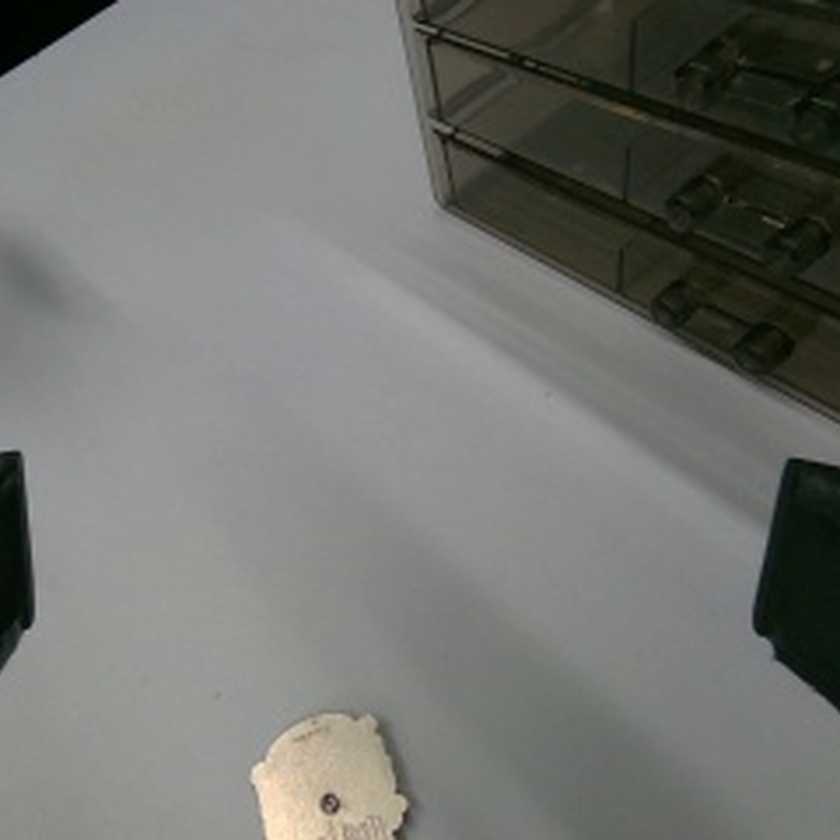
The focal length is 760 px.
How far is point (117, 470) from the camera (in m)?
0.255
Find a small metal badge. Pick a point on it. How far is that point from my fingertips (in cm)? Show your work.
Where the fingertips would meet: pixel (373, 478), depth ≈ 11.2 cm
Small metal badge: pixel (323, 775), depth ≈ 18.2 cm
Forward = object depth − fingertip depth = 18.2 − 11.2 = 7.0 cm
Right of the fingertips ≈ -0.6 cm
Down from the fingertips ≈ 7.6 cm
Total distance = √(forward² + right² + down²) = √(7.0² + (-0.6)² + 7.6²) = 10.3 cm
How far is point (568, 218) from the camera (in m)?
0.226
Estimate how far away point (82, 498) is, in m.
0.254
